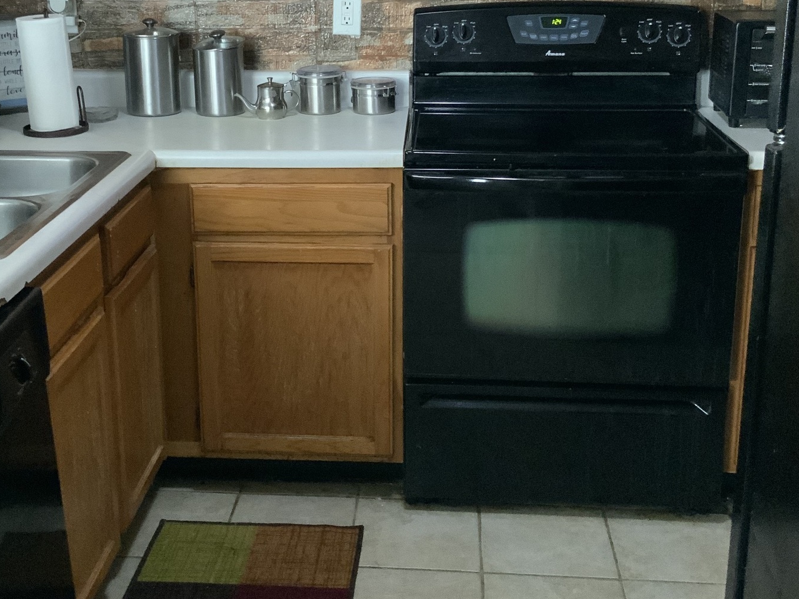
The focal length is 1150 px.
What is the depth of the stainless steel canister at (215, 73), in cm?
311.0
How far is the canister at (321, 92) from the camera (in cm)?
312.2
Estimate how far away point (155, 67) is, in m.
3.122
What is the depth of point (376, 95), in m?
3.131
